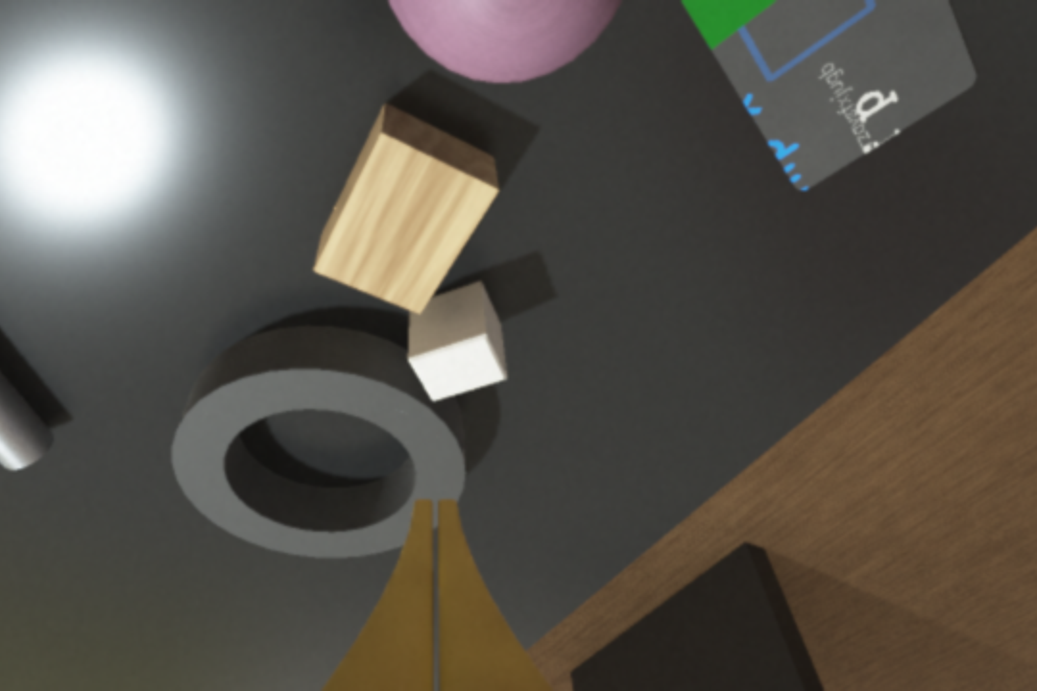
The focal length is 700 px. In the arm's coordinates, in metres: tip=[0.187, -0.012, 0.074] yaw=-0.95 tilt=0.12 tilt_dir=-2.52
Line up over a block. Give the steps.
Block: pixel (406, 210)
Where the gripper would land: (433, 208)
Error right in the image ≈ -0.008 m
Error up in the image ≈ -0.001 m
Image right, in the arm's axes = (cos(yaw), sin(yaw)) = (cos(-0.95), sin(-0.95)) = (0.582, -0.813)
Image up, in the arm's axes = (-sin(yaw), cos(yaw)) = (0.813, 0.582)
Move = error right × image right + error up × image up = -0.008 × (0.582, -0.813) + (-0.001) × (0.813, 0.582) = (-0.005, 0.006) m
Target = tip + move = (0.187, -0.012) + (-0.005, 0.006) = (0.182, -0.006) m
Length of the move = √((-0.005)² + 0.006²) = 0.008 m
Lined up before moving (within 0.02 m)? 0.008 < 0.02, so yes
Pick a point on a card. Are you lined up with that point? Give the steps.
Card: pixel (834, 71)
Where the gripper would land: (433, 208)
Error right in the image ≈ 0.116 m
Error up in the image ≈ 0.031 m
Image right, in the arm's axes = (cos(yaw), sin(yaw)) = (cos(-0.95), sin(-0.95)) = (0.582, -0.813)
Image up, in the arm's axes = (-sin(yaw), cos(yaw)) = (0.813, 0.582)
Move = error right × image right + error up × image up = 0.116 × (0.582, -0.813) + 0.031 × (0.813, 0.582) = (0.093, -0.076) m
Target = tip + move = (0.187, -0.012) + (0.093, -0.076) = (0.280, -0.088) m
Length of the move = √(0.093² + (-0.076)²) = 0.120 m
Lined up (within 0.02 m)? 0.120 ≥ 0.02, so no
